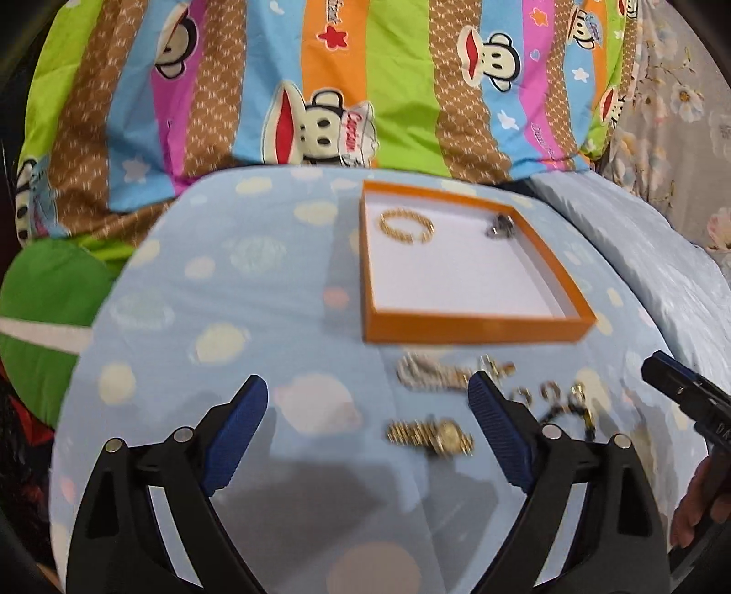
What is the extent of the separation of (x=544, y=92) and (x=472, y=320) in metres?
0.83

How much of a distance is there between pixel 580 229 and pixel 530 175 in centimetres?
17.2

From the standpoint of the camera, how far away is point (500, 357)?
0.19 meters

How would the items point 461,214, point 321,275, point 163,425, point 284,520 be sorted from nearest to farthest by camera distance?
point 284,520
point 163,425
point 321,275
point 461,214

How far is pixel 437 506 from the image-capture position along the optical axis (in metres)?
0.12

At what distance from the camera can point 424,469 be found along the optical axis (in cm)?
13.3

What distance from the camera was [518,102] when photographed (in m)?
0.52

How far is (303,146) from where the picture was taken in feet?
1.42

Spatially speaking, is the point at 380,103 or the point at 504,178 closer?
the point at 380,103

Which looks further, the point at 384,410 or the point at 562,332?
the point at 562,332

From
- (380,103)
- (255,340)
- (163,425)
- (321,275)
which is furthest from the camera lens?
(380,103)

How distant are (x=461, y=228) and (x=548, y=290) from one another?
126mm

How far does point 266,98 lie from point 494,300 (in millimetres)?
490

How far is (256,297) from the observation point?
206 millimetres

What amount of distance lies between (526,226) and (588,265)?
0.13 meters

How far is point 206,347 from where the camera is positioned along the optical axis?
6.63 inches

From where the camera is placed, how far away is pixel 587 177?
633 mm

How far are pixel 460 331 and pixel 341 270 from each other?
0.11 m

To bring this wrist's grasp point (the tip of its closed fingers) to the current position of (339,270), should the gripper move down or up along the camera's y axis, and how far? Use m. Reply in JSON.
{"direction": "up", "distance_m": 0.057}

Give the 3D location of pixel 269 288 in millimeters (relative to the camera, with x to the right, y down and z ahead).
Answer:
(-76, -7, 214)

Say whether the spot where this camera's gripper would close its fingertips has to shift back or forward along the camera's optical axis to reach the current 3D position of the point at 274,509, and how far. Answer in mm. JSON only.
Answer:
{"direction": "back", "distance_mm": 23}

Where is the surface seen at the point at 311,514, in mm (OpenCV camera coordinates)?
(-27, 111, 109)

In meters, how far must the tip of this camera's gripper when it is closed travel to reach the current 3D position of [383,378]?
0.05

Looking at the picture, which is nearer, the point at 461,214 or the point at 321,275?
the point at 321,275

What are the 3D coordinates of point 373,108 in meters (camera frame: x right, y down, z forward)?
(0.016, -0.355, 0.447)

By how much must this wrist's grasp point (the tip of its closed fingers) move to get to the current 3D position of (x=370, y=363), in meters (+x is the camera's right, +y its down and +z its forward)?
(0.004, 0.009, 0.049)

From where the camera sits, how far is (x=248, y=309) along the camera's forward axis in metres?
0.20
